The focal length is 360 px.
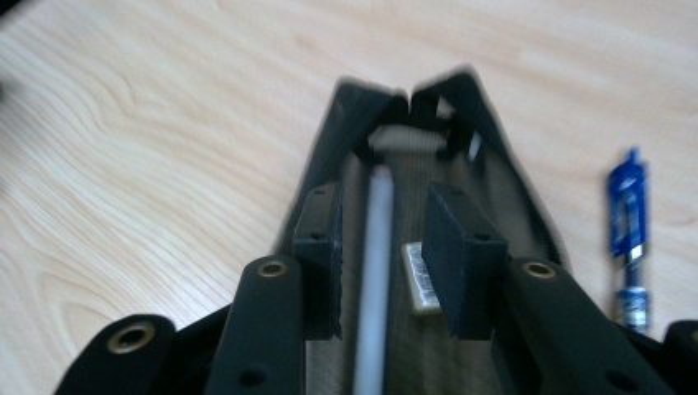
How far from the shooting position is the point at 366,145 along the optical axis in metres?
0.206

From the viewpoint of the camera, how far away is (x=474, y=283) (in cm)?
7.5

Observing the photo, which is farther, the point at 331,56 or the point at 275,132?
the point at 331,56

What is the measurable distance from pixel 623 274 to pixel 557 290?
13.4 cm

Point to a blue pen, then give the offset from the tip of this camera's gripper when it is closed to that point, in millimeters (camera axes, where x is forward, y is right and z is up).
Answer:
[631,223], offset (54, 124, -6)

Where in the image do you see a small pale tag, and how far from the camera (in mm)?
(420, 285), 167 mm

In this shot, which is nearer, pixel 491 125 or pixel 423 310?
pixel 491 125

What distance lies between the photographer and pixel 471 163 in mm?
198

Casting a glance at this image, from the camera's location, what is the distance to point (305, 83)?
244mm

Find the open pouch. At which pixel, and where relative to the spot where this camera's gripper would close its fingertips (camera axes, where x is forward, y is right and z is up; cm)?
(494, 190), offset (7.5, 6.8, 1.0)

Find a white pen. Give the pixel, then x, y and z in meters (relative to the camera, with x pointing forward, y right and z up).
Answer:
(377, 278), at (0.175, 0.014, -0.040)

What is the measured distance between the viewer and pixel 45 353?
0.627 ft

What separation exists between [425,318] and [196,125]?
0.624ft

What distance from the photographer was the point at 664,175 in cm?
18.2

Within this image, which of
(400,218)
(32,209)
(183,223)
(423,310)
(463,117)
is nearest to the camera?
(463,117)

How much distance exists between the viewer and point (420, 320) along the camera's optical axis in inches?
6.60

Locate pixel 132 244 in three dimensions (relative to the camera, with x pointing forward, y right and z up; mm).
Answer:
(211, -128, -28)

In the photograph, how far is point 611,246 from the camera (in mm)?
171

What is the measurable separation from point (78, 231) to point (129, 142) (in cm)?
6.6

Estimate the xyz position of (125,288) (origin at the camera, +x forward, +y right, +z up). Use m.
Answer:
(0.200, -0.125, -0.052)

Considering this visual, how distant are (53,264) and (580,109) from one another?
324 mm
